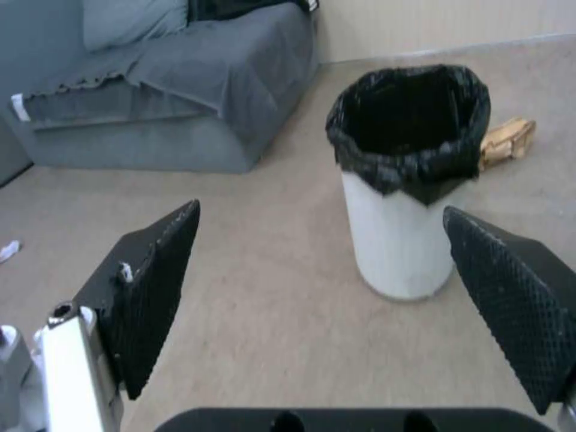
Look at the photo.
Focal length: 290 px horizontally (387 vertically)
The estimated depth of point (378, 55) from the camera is 139.5 centimeters.
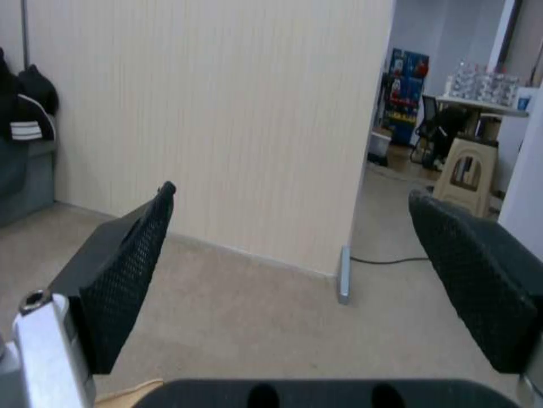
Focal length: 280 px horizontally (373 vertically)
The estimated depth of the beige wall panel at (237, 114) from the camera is 99.9 centimeters.
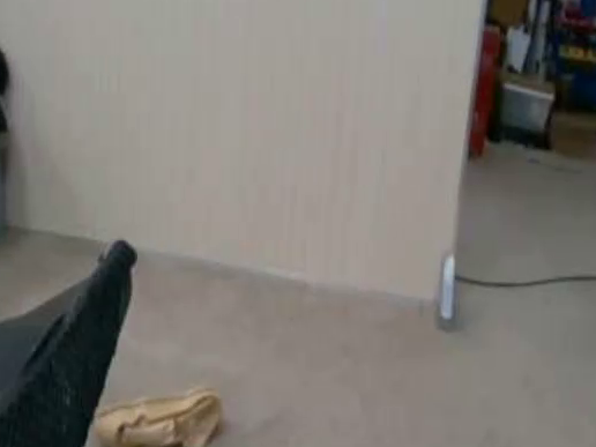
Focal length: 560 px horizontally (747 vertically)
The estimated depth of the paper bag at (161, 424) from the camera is 83.8 centimeters.
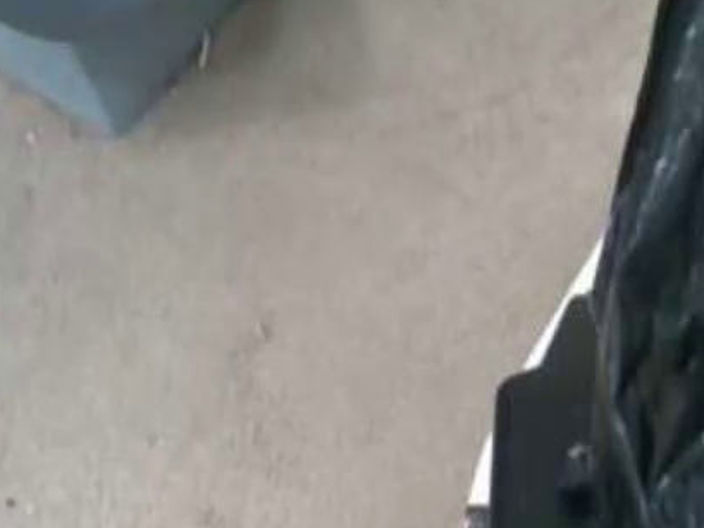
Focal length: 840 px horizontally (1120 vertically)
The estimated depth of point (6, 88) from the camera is 67.9 centimeters.
